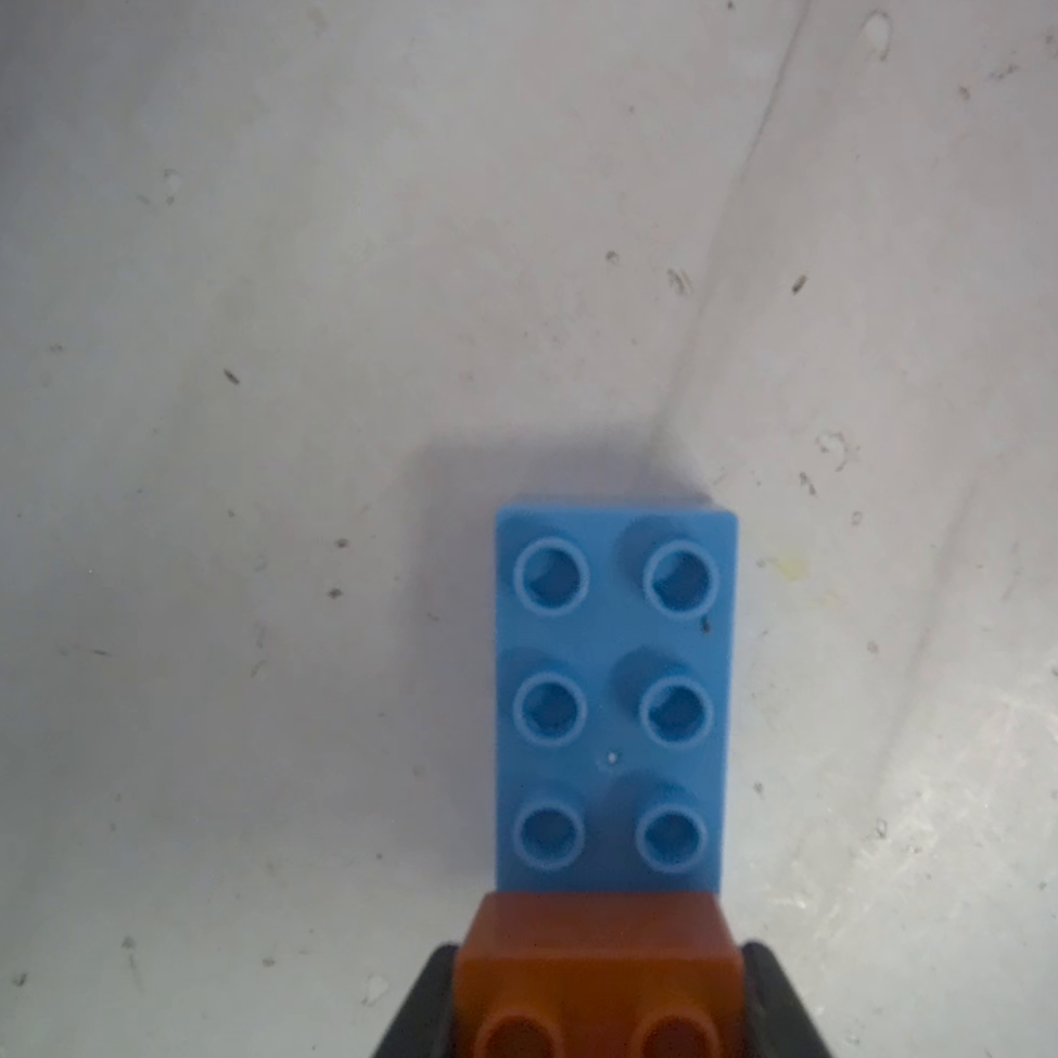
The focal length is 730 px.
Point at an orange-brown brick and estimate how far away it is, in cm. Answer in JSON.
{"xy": [598, 1001], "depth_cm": 7.8}
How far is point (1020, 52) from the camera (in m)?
0.10
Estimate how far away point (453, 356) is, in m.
0.11
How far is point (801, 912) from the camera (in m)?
0.12
